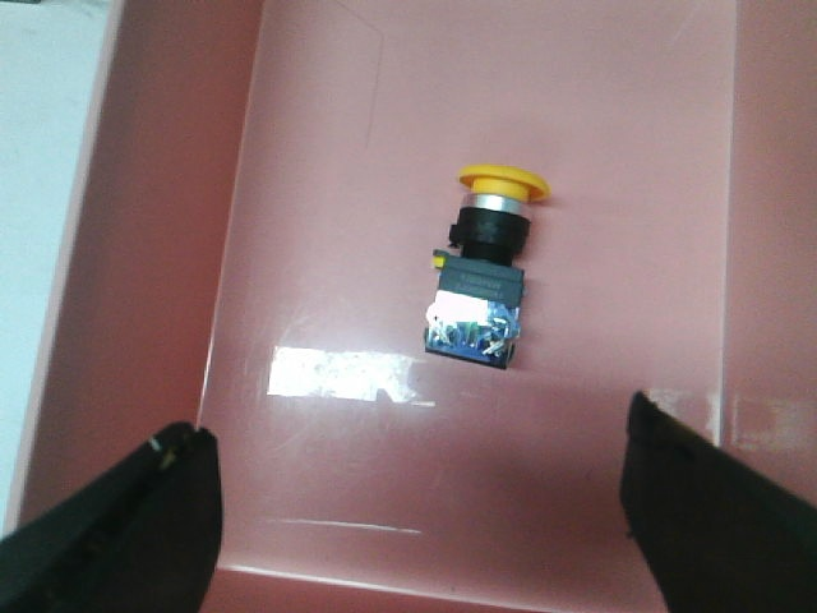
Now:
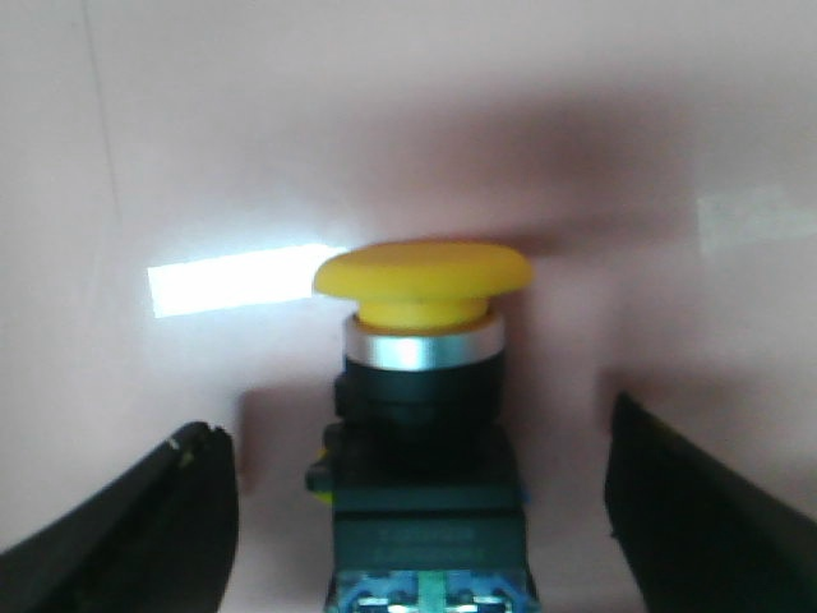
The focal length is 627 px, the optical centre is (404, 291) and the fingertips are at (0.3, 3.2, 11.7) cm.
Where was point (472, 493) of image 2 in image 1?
[504, 269]
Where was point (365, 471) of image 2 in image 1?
[460, 253]
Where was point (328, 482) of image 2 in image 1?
[443, 253]
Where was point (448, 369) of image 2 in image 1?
[507, 213]
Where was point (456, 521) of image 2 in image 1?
[494, 279]
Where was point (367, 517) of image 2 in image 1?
[457, 270]
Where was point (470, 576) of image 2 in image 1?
[494, 306]
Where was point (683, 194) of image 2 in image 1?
[623, 191]
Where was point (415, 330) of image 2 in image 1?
[497, 194]
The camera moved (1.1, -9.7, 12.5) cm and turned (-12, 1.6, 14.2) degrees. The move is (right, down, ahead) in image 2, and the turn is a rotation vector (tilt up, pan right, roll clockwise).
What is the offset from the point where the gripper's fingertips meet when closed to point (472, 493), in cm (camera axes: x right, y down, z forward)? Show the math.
Same point in image 1: (504, 269)
Lens distortion: small
Corrected for the turn = (504, 269) rotated by (12, -1.6, -14.2) degrees = (464, 113)
Parallax in y = 113 − 493 = -380 px
Pixels from centre = 113 − 291 = -178 px
Depth = (focal length × move down − pixels from centre × move ahead) ÷ parallax = (627 × (-9.7) − (-178) × 12.5) ÷ (-380) = (-6081.9 − (-2225)) ÷ (-380) = -3856.9 ÷ (-380) = 10.1 cm
Right of the camera = (x − centre x) × depth ÷ focal length = (472 − 404) × 10.1 ÷ 627 = 1.1 cm
Down from the camera = (y − centre y) × depth ÷ focal length = (493 − 291) × 10.1 ÷ 627 = 3.3 cm
From the fingertips = (right, down, depth) − fingertips = (1.1, 3.3, 10.1) − (0.3, 3.2, 11.7) = (0.8, 0.1, -1.6) cm
Between the fingers? yes
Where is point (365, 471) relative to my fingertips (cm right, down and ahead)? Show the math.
Same point in image 1: (460, 253)
Lens distortion: small
Corrected for the turn = (460, 253) rotated by (12, -1.6, -14.2) degrees = (416, 108)
Parallax in y = 108 − 471 = -363 px
Pixels from centre = 108 − 291 = -183 px
Depth = (focal length × move down − pixels from centre × move ahead) ÷ parallax = (627 × (-9.7) − (-183) × 12.5) ÷ (-363) = (-6081.9 − (-2287.5)) ÷ (-363) = -3794.4 ÷ (-363) = 10.5 cm
Right of the camera = (x − centre x) × depth ÷ focal length = (365 − 404) × 10.5 ÷ 627 = -0.7 cm
Down from the camera = (y − centre y) × depth ÷ focal length = (471 − 291) × 10.5 ÷ 627 = 3.0 cm
From the fingertips = (right, down, depth) − fingertips = (-0.7, 3.0, 10.5) − (0.3, 3.2, 11.7) = (-1.0, -0.2, -1.2) cm
Between the fingers? yes
